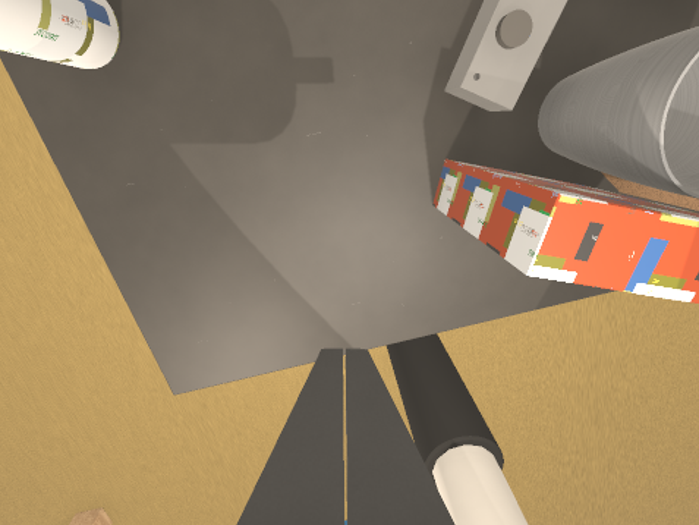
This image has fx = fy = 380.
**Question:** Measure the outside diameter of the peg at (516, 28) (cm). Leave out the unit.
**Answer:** 2.1

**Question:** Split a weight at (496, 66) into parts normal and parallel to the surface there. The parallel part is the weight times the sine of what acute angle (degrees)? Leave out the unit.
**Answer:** 0

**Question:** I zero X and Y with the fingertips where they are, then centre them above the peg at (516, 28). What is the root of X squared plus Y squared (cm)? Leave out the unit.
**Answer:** 17.5

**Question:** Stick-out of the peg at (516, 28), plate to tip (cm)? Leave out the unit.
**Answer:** 0.7

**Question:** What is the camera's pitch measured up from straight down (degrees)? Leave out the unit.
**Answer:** 21

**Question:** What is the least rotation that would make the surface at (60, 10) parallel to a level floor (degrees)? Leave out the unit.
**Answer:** 90

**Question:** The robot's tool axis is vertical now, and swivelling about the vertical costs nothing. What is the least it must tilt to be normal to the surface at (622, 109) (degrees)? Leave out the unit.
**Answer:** 87

